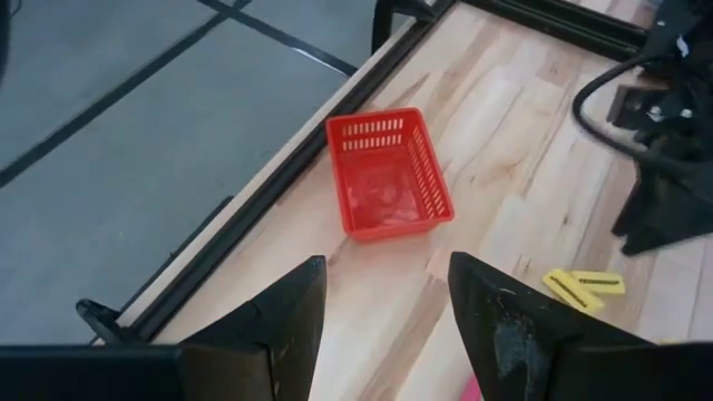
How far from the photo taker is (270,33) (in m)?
1.955

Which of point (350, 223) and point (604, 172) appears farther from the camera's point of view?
point (604, 172)

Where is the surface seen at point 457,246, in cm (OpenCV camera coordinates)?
(11.4, 5.0, 41.9)

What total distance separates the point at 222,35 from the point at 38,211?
120.6 centimetres

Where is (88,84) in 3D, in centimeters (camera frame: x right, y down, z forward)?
(-132.7, -58.8, 174.9)

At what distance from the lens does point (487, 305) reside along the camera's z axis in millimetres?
81

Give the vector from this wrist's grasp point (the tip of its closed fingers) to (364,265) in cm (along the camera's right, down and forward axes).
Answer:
(-0.3, 5.0, 29.7)

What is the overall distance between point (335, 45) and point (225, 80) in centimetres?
60.4

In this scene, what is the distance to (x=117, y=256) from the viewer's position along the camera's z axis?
1.336 meters

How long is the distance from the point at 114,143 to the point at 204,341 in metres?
1.882

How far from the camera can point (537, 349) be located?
0.063m

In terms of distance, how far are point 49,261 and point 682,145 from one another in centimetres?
176.6

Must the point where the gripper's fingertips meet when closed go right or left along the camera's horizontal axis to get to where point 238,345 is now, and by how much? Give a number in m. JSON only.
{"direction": "left", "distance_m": 0.029}

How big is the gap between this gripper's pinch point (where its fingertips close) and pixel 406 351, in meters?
0.288

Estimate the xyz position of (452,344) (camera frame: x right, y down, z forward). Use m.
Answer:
(0.096, 0.144, 0.367)

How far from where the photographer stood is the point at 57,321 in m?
1.223

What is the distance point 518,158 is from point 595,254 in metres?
0.149

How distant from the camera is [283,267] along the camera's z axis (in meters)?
0.404

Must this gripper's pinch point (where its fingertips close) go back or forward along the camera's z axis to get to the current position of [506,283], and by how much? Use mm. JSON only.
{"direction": "back", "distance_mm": 27}

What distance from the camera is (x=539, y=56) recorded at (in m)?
0.577

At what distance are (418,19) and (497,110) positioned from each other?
0.687ft

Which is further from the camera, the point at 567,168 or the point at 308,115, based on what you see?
the point at 308,115

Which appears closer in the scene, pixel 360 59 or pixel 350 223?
pixel 350 223

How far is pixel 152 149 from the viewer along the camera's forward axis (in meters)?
1.572

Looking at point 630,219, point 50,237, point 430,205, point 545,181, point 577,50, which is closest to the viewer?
point 630,219

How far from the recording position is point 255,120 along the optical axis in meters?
1.657

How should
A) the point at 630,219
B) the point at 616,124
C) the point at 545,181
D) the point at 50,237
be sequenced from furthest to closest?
the point at 50,237 > the point at 545,181 > the point at 630,219 > the point at 616,124
